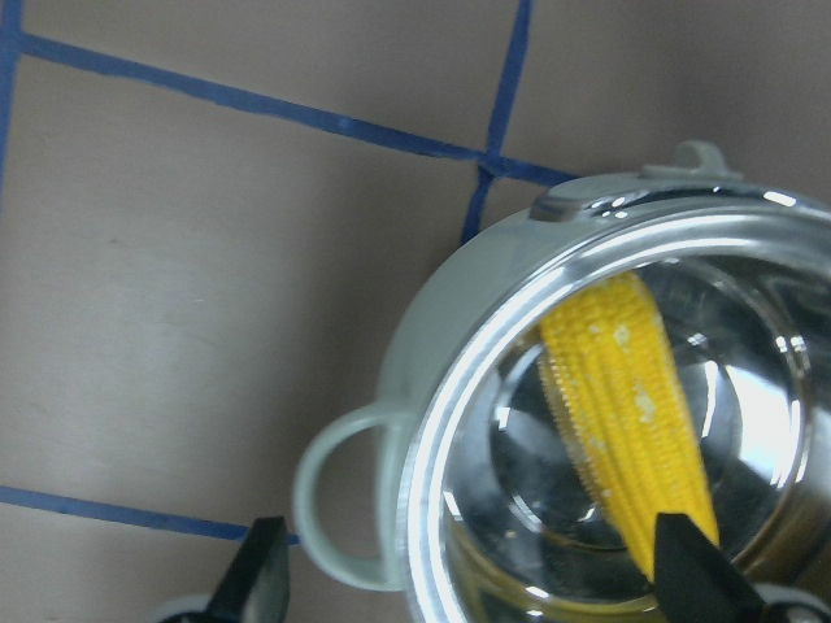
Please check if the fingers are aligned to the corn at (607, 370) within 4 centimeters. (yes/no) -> No
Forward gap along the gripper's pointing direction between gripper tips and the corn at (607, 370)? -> Close to 4.7 inches.
